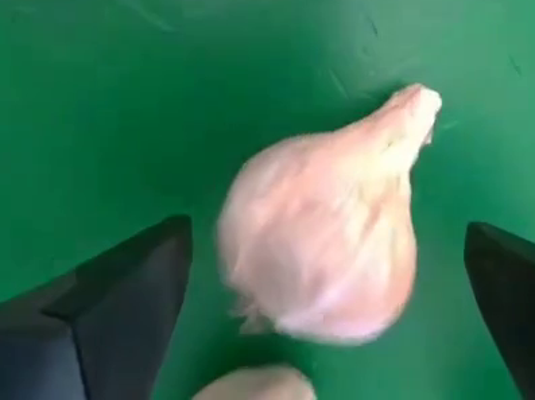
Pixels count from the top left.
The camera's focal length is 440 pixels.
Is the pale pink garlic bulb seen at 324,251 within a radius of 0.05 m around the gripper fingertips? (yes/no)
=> yes
